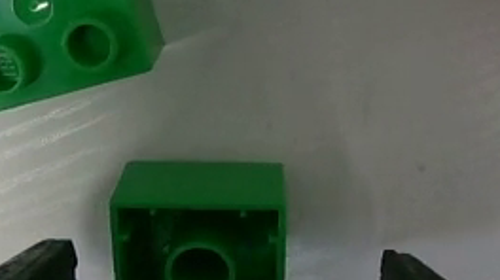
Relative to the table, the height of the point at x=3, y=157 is 0 millimeters.
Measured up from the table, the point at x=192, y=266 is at 17 millimeters.
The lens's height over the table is 142 millimeters.
